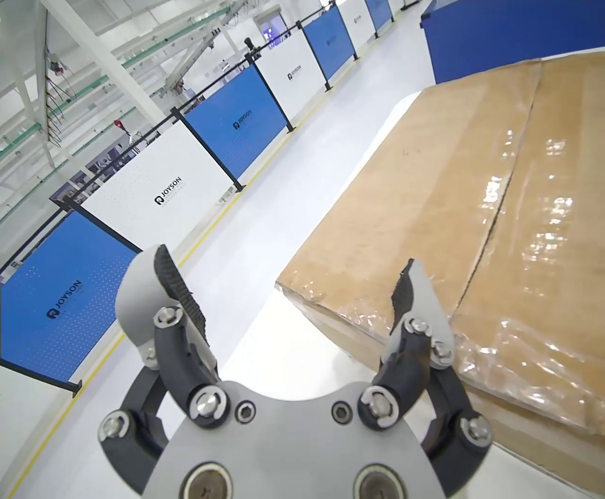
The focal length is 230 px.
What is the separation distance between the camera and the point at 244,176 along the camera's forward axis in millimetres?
3156

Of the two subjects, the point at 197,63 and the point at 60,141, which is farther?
the point at 197,63

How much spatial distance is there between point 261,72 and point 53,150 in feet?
23.214

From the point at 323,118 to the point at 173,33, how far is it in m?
6.763

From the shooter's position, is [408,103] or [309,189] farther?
[309,189]

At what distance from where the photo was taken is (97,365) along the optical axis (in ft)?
7.035

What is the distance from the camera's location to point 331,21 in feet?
12.028

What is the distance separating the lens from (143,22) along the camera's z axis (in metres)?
5.587

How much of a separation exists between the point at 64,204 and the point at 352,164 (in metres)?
2.641

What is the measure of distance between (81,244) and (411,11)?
28.770 feet

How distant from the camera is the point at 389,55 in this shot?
11.545ft

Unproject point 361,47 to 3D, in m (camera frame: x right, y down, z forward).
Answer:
(1.498, -4.650, 4.801)

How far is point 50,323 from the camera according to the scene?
1.908 m

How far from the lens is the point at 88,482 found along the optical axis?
4.019 ft

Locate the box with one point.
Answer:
[448, 198]

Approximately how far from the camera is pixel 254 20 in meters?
7.219

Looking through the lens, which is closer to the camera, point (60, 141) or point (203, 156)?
point (203, 156)

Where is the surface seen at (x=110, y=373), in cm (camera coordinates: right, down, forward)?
(-163.5, 105.0, 191.3)
